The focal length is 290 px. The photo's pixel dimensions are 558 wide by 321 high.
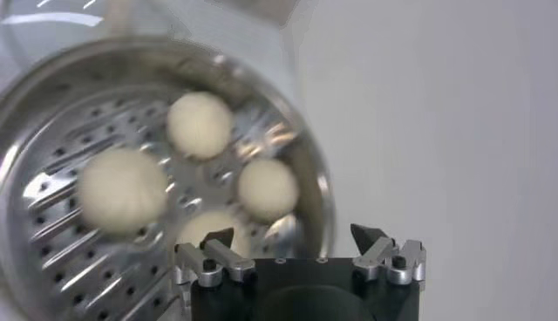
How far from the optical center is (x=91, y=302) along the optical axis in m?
0.228

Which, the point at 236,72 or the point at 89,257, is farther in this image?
the point at 236,72

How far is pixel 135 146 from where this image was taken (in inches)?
11.93

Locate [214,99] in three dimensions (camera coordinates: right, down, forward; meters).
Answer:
(-0.076, -0.075, 0.327)

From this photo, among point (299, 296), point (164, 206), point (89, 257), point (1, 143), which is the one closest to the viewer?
point (299, 296)

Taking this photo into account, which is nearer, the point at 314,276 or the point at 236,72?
the point at 314,276

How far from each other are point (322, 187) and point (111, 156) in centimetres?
21.9

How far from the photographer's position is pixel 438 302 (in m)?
0.415

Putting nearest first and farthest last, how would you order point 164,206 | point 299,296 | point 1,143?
point 299,296, point 1,143, point 164,206

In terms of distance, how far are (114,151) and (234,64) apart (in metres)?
0.156

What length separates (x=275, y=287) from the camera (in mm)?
142

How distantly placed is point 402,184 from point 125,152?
0.411 metres

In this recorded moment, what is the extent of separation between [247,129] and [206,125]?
0.246 ft

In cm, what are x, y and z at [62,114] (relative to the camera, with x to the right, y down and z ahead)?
(-21.0, -4.9, 27.3)

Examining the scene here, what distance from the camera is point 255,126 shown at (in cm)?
36.8

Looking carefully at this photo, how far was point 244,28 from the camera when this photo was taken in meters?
0.723

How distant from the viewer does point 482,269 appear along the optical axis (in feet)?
1.230

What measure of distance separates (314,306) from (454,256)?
369mm

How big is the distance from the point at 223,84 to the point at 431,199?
0.350 metres

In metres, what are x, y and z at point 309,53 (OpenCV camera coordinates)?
(0.070, -0.280, 0.716)

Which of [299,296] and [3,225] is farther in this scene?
[3,225]

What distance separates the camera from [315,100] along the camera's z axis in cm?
68.1

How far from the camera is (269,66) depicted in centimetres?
70.9
